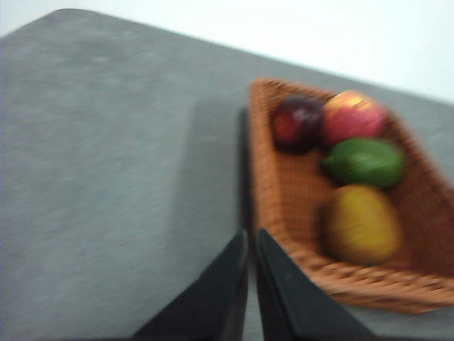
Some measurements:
left or right from the fingertips to the red fruit at pixel (354,117): right
the wicker basket at pixel (285,194) approach-axis distance ahead of gripper (m): 0.206
the green fruit at pixel (364,162) L-R distance from jaws (m): 0.112 to the right
lateral correction for the golden oval fruit at pixel (362,223): right
lateral move to align with the dark purple fruit at pixel (297,122) (m): 0.048 to the right
L/R of the wicker basket at pixel (285,194) w.r.t. gripper: right
the golden oval fruit at pixel (362,223) distance from viewpoint (m): 0.274
